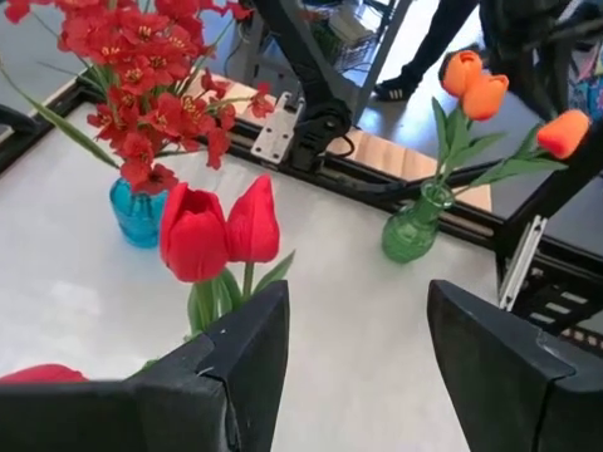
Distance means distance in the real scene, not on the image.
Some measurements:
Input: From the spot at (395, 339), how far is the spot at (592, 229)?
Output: 2185 mm
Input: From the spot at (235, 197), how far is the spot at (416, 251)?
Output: 277 mm
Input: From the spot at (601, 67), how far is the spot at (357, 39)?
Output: 2057 mm
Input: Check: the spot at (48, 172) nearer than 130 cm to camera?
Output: Yep
